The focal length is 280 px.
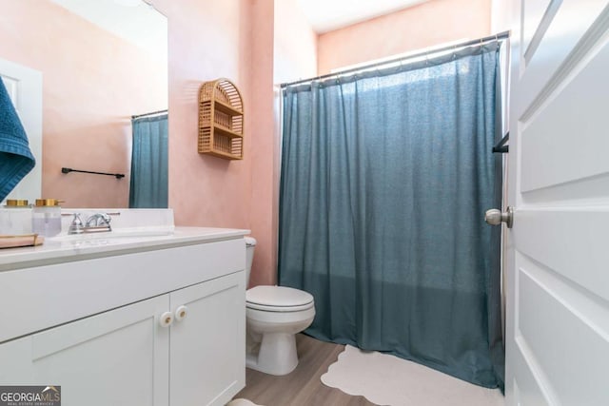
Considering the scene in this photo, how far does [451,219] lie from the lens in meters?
1.60

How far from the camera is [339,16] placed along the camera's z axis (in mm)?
2365

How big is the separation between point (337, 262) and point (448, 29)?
196 centimetres

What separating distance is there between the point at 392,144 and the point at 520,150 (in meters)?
1.13

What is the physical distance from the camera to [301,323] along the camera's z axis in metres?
1.48

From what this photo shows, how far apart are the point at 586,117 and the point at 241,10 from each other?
2.23m

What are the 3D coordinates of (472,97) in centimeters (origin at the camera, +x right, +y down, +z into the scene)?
(94, -59, 156)

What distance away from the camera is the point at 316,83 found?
198cm

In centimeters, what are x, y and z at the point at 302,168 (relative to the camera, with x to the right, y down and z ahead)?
(-2, -25, 202)

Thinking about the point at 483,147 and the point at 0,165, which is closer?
the point at 0,165

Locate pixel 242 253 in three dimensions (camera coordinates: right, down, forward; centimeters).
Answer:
(-29, 23, 128)

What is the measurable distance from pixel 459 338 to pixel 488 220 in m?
1.18

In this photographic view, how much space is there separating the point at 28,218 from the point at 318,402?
139 cm

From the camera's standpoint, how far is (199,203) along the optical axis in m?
1.66

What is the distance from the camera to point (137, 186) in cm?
133

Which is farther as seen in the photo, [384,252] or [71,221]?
[384,252]

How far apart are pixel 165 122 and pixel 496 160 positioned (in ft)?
5.77

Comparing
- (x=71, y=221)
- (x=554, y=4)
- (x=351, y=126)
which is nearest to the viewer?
(x=554, y=4)

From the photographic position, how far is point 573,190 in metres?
0.38

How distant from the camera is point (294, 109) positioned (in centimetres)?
206

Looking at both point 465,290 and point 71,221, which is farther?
point 465,290

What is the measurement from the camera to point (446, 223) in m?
1.61

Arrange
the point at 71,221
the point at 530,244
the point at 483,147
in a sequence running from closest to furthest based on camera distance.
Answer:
1. the point at 530,244
2. the point at 71,221
3. the point at 483,147
